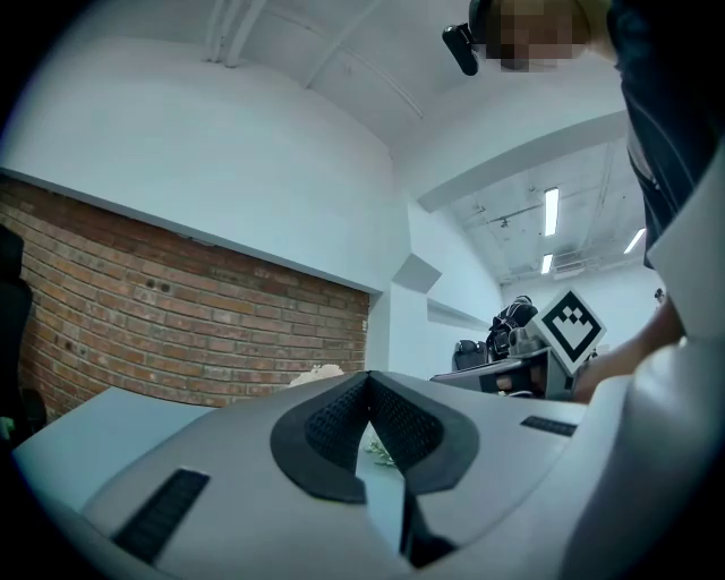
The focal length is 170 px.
Let me know the depth of the point at (276, 380). Report lengths in m. Tell me briefly.
Looks like 0.675 m.

Let me know the depth of the point at (392, 392). Report lengths in m. Tell me briefly.
Looks like 0.083 m.

Let me know the depth of the point at (425, 228). Report lengths in m. Tell me briefly.
Looks like 1.163 m.

